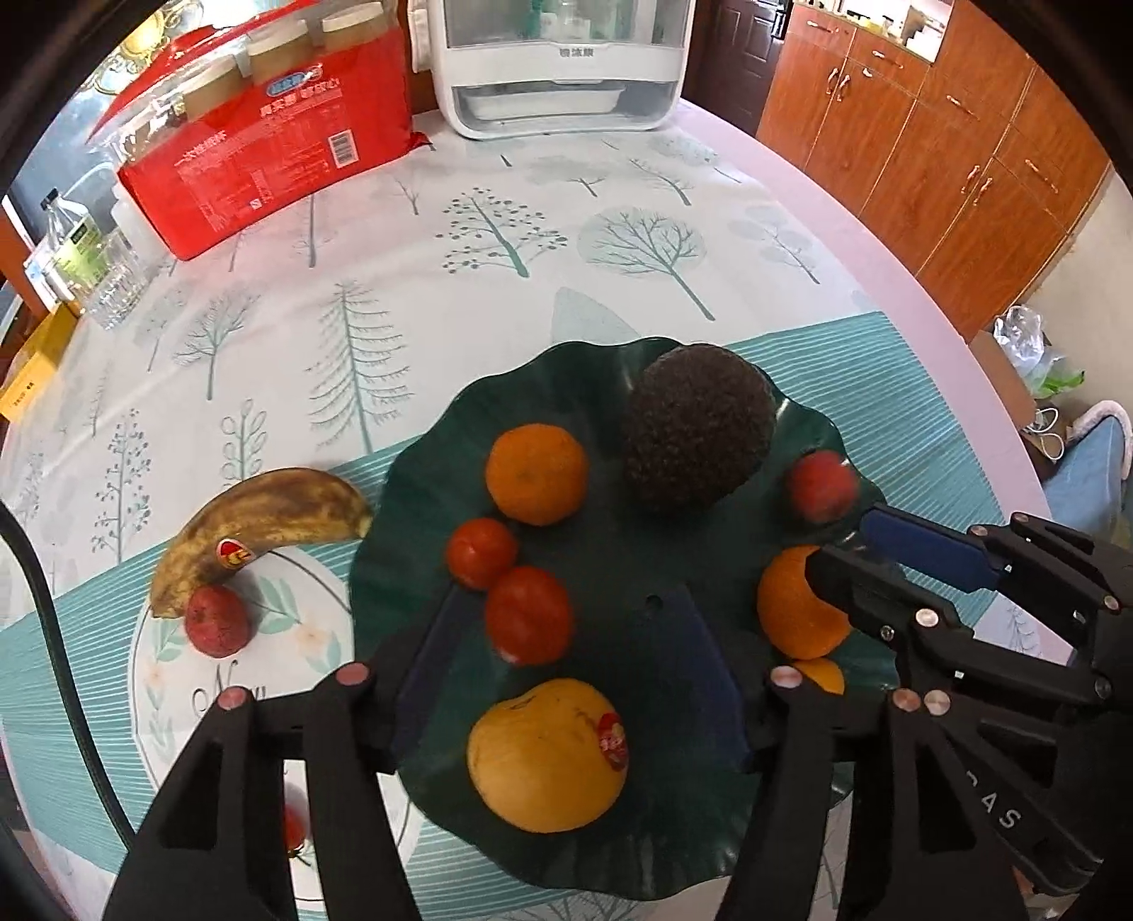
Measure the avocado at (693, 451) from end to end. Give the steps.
Real span ≈ 6.5 cm
Endpoints: (682, 512), (713, 345)
Span in the image = √((713 - 682)² + (512 - 345)²) = 170 px
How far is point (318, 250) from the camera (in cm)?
27.0
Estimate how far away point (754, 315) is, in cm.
24.9
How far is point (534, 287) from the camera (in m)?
0.249
